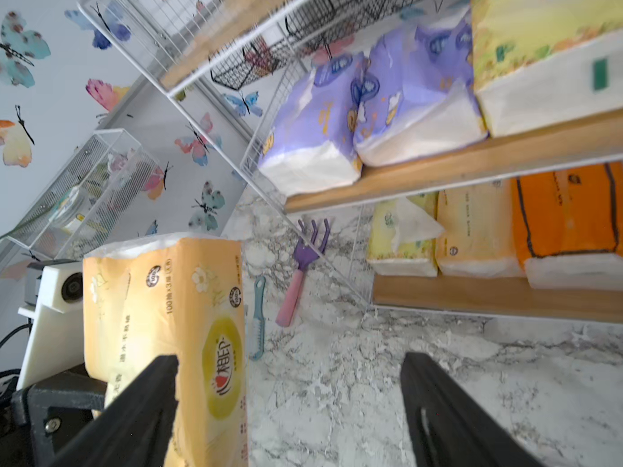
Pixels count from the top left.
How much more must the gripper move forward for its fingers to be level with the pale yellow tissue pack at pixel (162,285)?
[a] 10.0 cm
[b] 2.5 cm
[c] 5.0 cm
c
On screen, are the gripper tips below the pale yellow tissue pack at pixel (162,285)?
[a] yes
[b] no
a
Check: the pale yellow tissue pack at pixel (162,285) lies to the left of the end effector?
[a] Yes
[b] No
a
